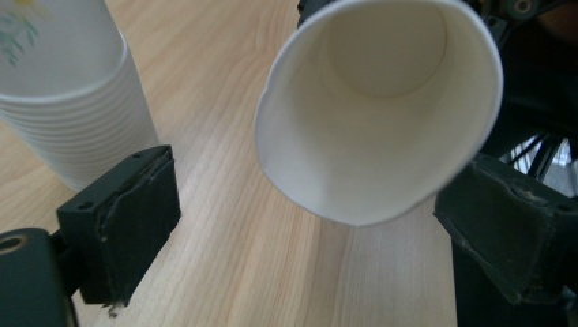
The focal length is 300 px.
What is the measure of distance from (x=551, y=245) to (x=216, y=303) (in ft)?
0.59

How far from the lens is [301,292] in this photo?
20.2 centimetres

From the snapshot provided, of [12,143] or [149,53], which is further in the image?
[149,53]

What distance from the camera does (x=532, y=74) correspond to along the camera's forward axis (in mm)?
335

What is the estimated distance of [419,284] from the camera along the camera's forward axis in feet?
0.72

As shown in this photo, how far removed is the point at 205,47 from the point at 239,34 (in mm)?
46

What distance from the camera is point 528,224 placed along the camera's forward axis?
0.199 ft

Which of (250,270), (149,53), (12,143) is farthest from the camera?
(149,53)

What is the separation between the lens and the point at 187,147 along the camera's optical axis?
0.816 ft

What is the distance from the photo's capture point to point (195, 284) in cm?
19.3

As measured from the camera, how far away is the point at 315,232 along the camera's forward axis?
228 mm

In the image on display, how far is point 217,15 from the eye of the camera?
358 mm

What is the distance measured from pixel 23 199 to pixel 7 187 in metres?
0.02

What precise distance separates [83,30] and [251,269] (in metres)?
0.17

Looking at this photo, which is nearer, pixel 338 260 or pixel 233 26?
pixel 338 260

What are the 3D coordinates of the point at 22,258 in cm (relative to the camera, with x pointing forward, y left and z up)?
(5.6, 5.1, -1.8)

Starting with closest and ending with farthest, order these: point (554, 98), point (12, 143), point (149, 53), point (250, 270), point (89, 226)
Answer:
point (89, 226) < point (250, 270) < point (12, 143) < point (149, 53) < point (554, 98)

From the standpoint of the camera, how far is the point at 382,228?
0.24 metres

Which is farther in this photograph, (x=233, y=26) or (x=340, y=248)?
(x=233, y=26)

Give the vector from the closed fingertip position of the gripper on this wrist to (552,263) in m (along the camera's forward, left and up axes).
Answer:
(-0.053, -0.042, -0.018)

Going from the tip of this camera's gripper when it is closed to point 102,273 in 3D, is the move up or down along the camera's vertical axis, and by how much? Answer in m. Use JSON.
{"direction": "down", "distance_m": 0.023}

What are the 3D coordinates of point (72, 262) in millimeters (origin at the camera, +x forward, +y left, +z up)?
(63, 46, -21)

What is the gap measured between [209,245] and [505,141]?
0.36 meters

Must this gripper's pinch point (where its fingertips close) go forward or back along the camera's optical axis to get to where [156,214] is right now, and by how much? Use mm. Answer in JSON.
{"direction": "back", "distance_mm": 28}

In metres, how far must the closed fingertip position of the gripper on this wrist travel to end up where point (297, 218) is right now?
0.13

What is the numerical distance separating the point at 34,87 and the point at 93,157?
54 millimetres

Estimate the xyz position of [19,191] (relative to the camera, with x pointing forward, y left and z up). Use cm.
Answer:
(20.6, 18.9, -1.9)
